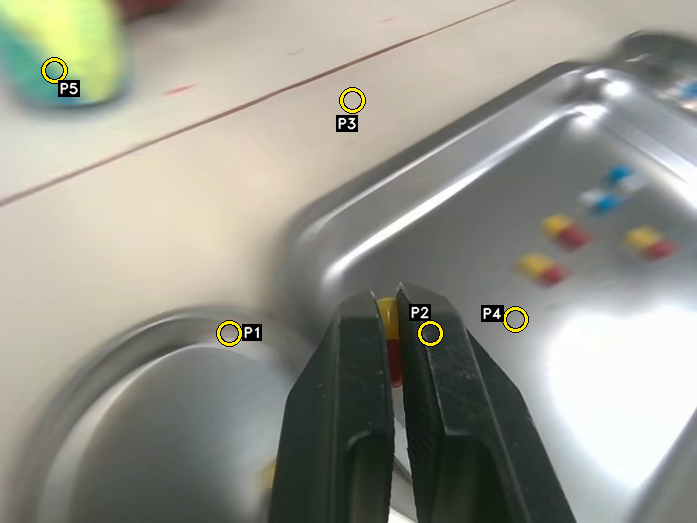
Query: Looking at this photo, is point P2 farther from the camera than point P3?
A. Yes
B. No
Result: B. No
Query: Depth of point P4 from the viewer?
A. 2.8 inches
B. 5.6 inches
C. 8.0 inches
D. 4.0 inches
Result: C. 8.0 inches
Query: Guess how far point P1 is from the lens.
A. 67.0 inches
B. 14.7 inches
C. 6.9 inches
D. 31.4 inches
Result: C. 6.9 inches
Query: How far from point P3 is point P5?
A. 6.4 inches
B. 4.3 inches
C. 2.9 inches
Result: A. 6.4 inches
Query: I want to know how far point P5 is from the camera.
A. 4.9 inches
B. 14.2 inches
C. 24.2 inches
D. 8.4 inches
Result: D. 8.4 inches
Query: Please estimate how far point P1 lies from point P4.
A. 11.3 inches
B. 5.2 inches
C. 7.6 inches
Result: B. 5.2 inches
